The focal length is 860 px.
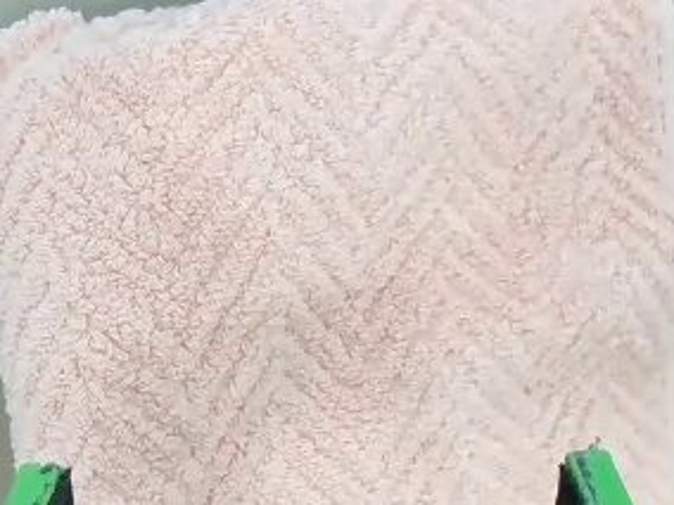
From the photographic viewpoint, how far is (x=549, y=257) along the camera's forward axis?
22.8 cm

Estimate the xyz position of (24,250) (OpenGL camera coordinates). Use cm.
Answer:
(-7.8, 0.0, -20.6)

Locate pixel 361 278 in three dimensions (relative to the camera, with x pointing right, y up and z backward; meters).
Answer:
(0.006, -0.007, -0.219)

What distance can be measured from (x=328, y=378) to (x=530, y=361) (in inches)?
2.19

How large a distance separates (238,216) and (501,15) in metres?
0.089

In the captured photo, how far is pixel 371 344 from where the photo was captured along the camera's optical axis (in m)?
0.221

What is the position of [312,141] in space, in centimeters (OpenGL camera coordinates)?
(-0.6, 2.8, -21.5)

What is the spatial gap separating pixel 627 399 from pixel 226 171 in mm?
130

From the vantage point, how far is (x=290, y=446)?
0.714 ft

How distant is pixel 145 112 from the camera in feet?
0.690

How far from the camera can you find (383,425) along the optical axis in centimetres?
22.2

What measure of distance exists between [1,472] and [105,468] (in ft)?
0.160

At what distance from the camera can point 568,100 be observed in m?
0.226

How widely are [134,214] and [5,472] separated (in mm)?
91

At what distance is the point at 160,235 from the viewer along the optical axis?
209 millimetres

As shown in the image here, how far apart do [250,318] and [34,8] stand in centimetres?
12.4

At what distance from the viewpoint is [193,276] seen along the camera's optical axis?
210 millimetres

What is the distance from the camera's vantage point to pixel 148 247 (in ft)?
0.684
